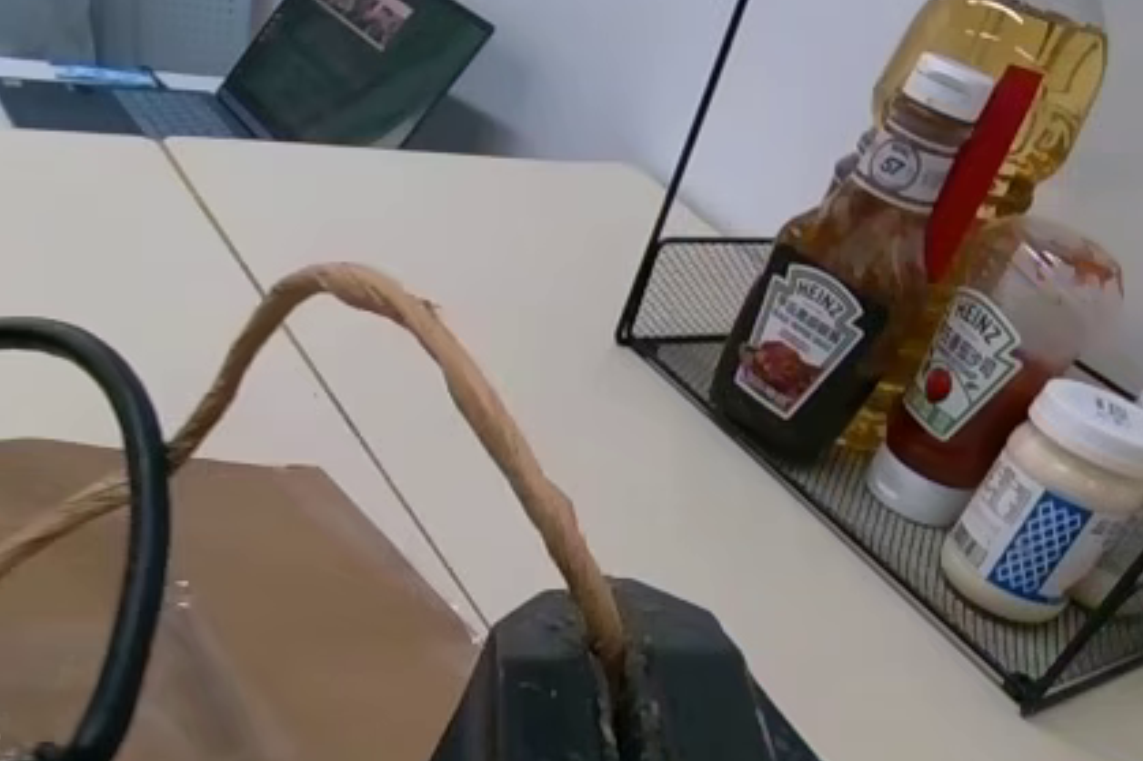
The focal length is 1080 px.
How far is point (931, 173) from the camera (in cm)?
46.1
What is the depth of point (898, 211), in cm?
46.9
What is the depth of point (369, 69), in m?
1.040
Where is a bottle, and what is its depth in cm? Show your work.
Location: (847, 285)
Edge pixels: (747, 430), (983, 76)
Size in pixels = √((983 - 747)² + (430 - 76)²) = 425 px
Physical size ≈ 18.5 cm
Distance = focal length · physical size / size in pixels = 1080 · 18.5 / 425 = 47.0 cm
